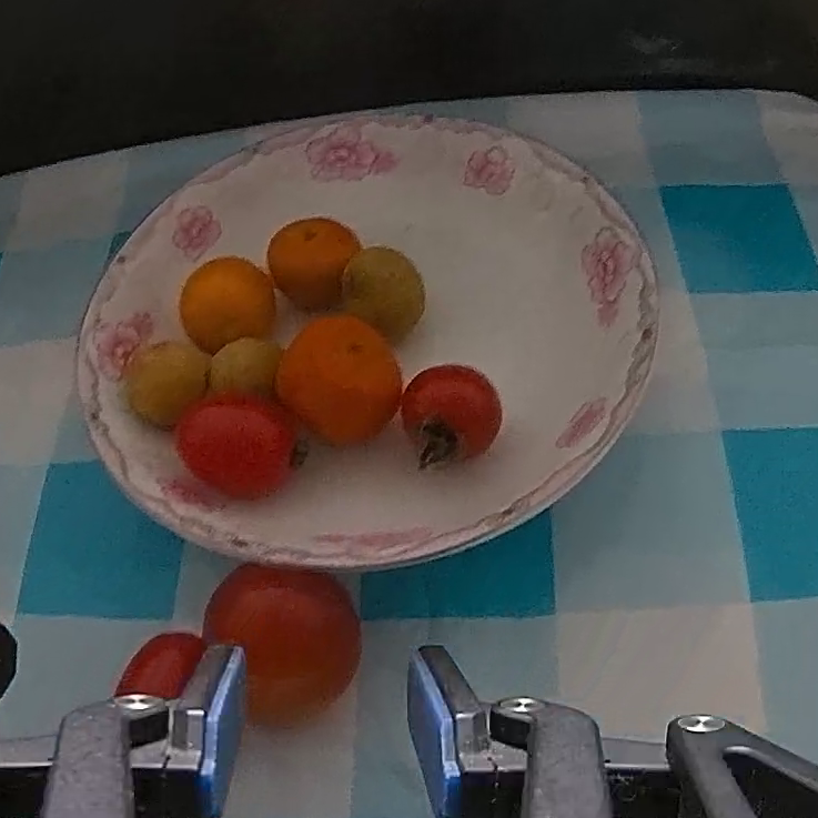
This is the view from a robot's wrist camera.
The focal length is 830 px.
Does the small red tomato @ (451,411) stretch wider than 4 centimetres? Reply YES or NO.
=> NO
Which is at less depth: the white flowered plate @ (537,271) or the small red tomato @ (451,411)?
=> the small red tomato
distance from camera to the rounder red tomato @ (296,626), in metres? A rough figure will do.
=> 0.20 metres
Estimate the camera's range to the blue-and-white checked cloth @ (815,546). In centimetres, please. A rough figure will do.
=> 21 centimetres
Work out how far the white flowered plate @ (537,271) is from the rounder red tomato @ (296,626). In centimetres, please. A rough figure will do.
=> 15 centimetres
